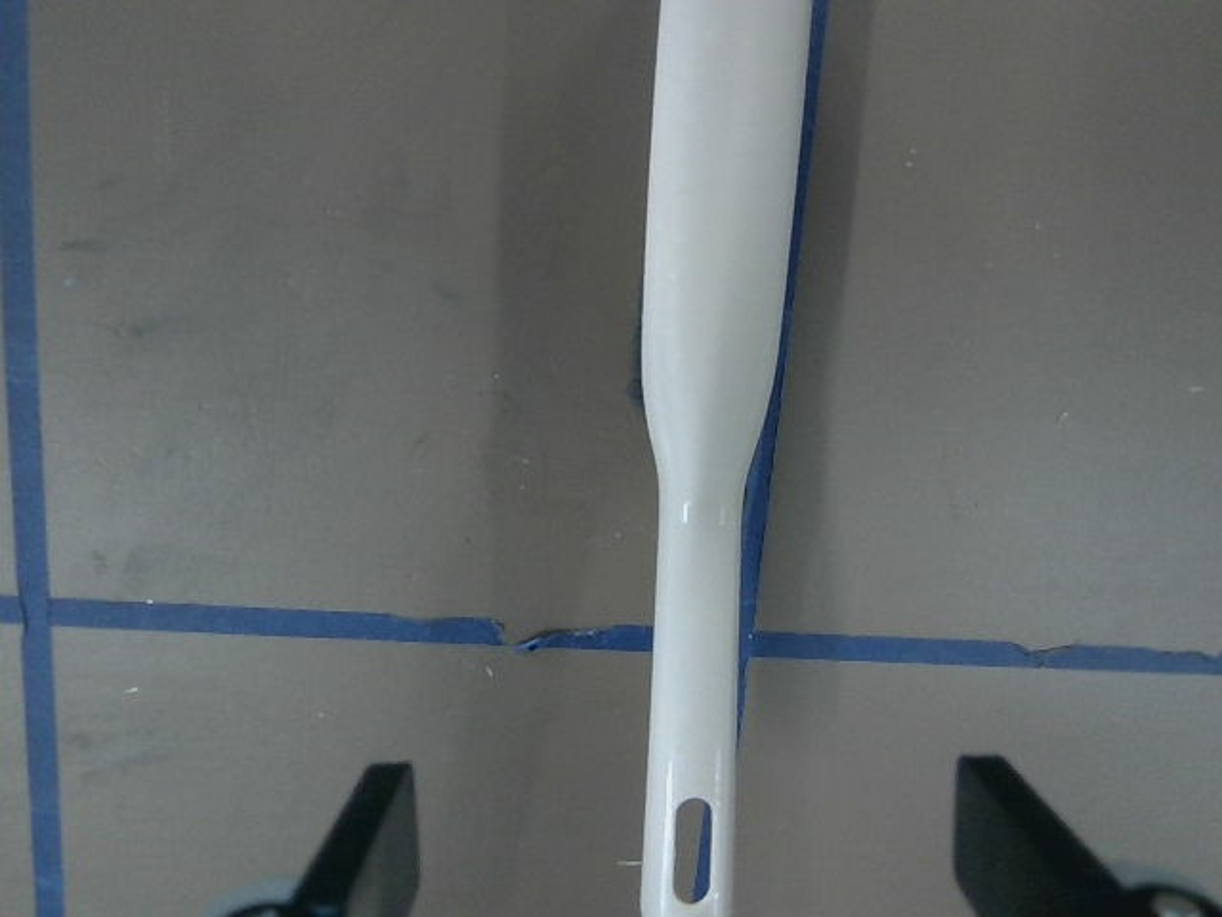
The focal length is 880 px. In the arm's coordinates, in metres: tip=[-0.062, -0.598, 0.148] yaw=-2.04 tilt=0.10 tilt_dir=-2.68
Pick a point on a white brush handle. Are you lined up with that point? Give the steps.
White brush handle: at (732, 56)
Going straight down, the gripper lands at: (616, 564)
Error right in the image ~ 0.027 m
Error up in the image ~ 0.148 m
Image right, in the arm's axes = (cos(yaw), sin(yaw)) = (cos(-2.04), sin(-2.04)) = (-0.452, -0.892)
Image up, in the arm's axes = (-sin(yaw), cos(yaw)) = (0.892, -0.452)
Move = error right * image right + error up * image up = 0.027 * (-0.452, -0.892) + 0.148 * (0.892, -0.452) = (0.120, -0.091) m
New position = tip + move = (-0.062, -0.598) + (0.120, -0.091) = (0.058, -0.689) m
Length of the move = sqrt(0.120**2 + (-0.091)**2) = 0.151 m
Lined up (within 0.02 m)? 0.151 >= 0.02, so no
